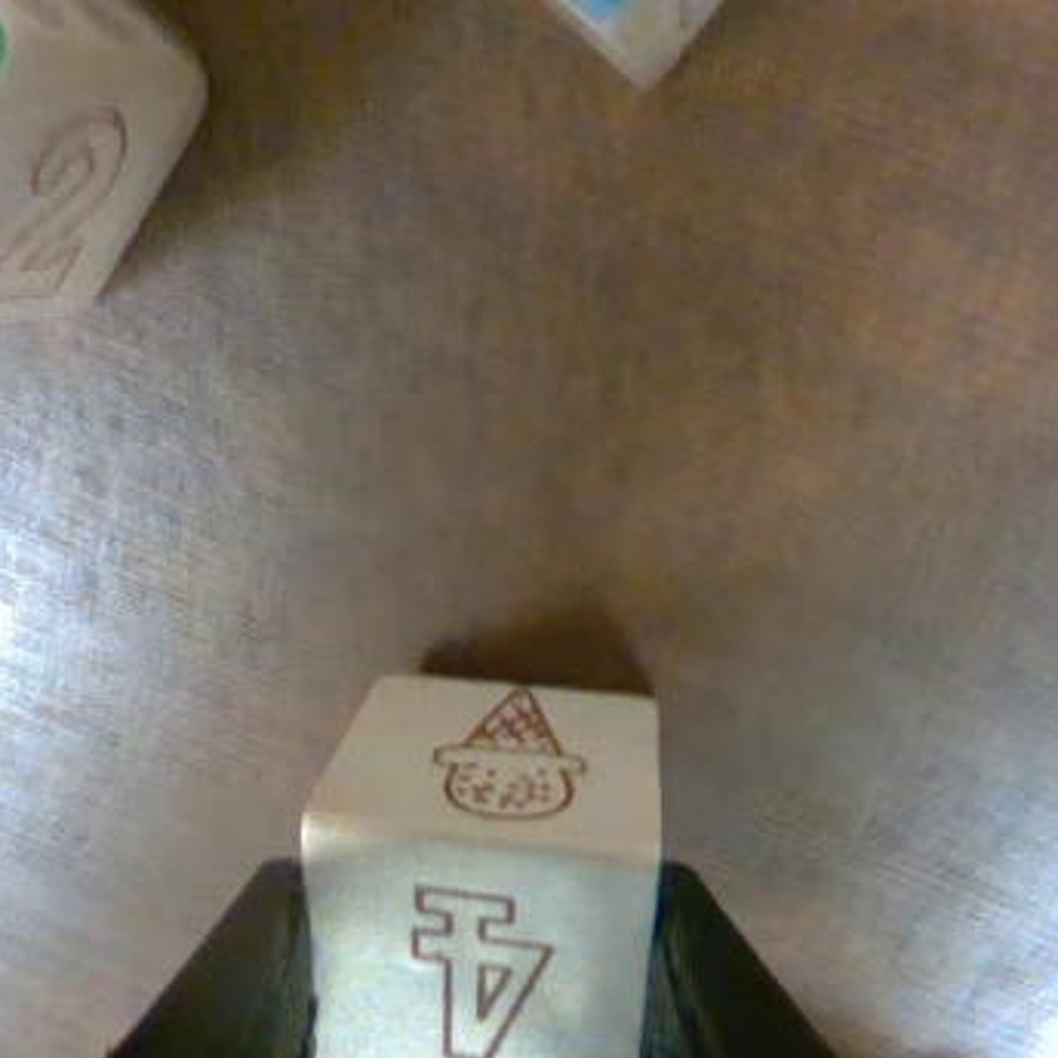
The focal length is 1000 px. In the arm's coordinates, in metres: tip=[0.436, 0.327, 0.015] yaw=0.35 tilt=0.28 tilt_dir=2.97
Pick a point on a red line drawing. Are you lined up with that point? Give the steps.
Red line drawing: at (515, 770)
Going straight down, the gripper lands at: (472, 916)
Offset right in the picture ≈ 0.003 m
Offset up in the picture ≈ 0.015 m
Picture right, in the arm's axes = (cos(yaw), sin(yaw)) = (cos(0.35), sin(0.35)) = (0.939, 0.343)
Picture up, in the arm's axes = (-sin(yaw), cos(yaw)) = (-0.343, 0.939)
Move = offset right × picture right + offset up × picture up = 0.003 × (0.939, 0.343) + 0.015 × (-0.343, 0.939) = (-0.002, 0.015) m
New position = tip + move = (0.436, 0.327) + (-0.002, 0.015) = (0.434, 0.342) m
Distance to move = √((-0.002)² + 0.015²) = 0.015 m
Lined up (within 0.02 m)? 0.015 < 0.02, so yes
